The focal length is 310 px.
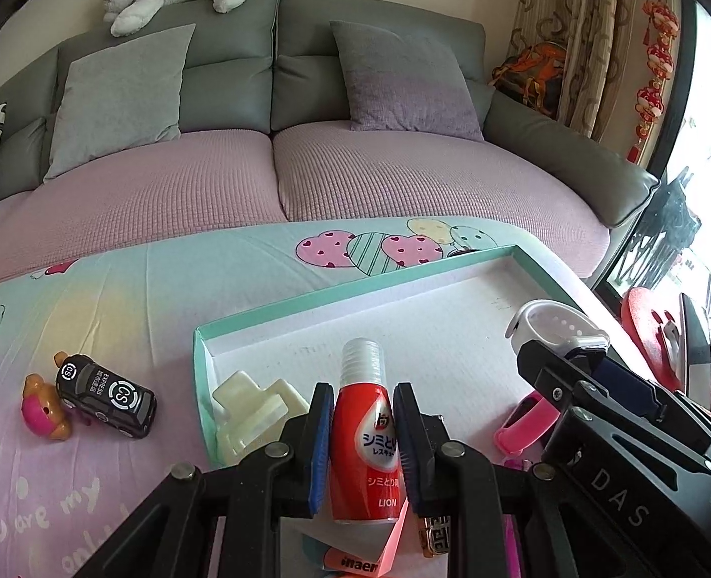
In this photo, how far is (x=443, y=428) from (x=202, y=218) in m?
0.367

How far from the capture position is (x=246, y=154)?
0.537 meters

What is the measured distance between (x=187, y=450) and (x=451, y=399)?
6.63 inches

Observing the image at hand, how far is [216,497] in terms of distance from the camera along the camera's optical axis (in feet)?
0.196

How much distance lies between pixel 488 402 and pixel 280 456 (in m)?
0.159

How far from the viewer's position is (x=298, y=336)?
20.9cm

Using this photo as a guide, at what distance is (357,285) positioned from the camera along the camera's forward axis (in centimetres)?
21.5

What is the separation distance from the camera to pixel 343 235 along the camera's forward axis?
31.1 cm

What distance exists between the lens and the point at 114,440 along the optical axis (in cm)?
13.4

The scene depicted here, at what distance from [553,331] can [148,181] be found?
1.807 feet

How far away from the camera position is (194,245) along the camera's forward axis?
0.924 ft

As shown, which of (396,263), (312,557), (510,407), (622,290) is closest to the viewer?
(312,557)

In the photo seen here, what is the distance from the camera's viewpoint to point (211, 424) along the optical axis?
0.452ft

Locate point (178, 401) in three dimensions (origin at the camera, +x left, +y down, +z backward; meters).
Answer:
(0.115, 0.070, -0.164)

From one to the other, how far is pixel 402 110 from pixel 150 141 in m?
0.609

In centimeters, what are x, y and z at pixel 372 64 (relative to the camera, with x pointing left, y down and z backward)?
(-3.9, -58.2, -63.7)

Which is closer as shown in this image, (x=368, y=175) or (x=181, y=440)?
(x=181, y=440)

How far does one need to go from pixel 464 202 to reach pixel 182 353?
0.436m

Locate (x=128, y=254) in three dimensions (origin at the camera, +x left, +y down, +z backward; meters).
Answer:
(0.242, -0.042, -0.263)

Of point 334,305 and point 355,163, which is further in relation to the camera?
point 355,163

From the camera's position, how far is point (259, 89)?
0.706 m

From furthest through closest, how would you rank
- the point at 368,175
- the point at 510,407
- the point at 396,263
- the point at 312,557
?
the point at 368,175, the point at 396,263, the point at 510,407, the point at 312,557

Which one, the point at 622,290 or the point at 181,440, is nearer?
the point at 181,440
